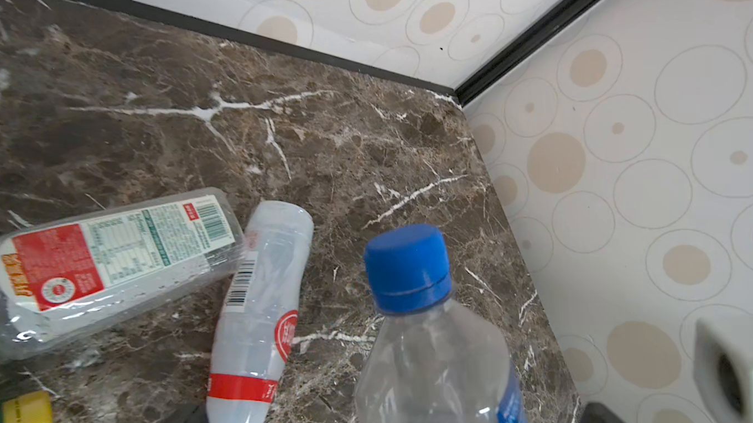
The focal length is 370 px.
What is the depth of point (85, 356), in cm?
23.8
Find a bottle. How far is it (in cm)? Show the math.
Position in the image: (260, 309)
Endpoints: (212, 350), (283, 368)
Size in the image = √((283 - 212)² + (368 - 350)²) = 73 px
Actual size ≈ 5.0 cm
Distance from the camera = focal length × actual size / size in the image = 370 × 5.0 / 73 = 25.3 cm
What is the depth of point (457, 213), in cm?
58.1
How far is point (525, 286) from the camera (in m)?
0.635
